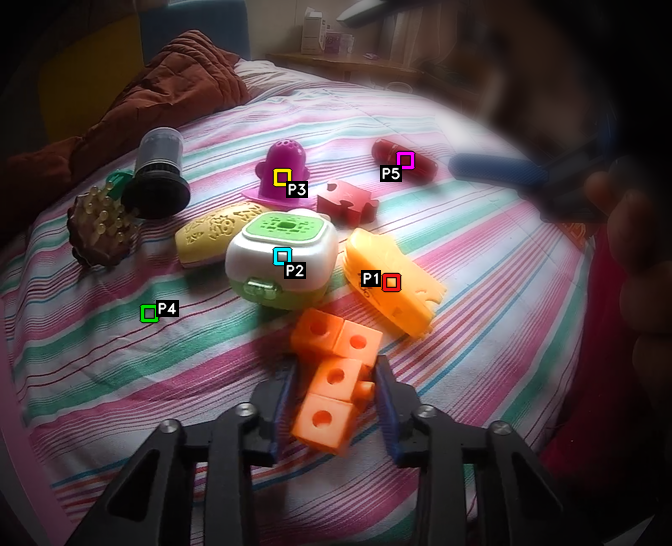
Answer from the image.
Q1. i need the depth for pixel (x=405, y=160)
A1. 23.2 centimetres

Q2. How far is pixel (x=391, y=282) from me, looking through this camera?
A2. 13.1 centimetres

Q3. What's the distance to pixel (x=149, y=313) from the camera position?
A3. 13.0 centimetres

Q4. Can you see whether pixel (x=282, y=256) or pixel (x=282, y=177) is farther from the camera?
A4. Pixel (x=282, y=177)

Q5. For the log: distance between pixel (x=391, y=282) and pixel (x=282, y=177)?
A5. 10.8 centimetres

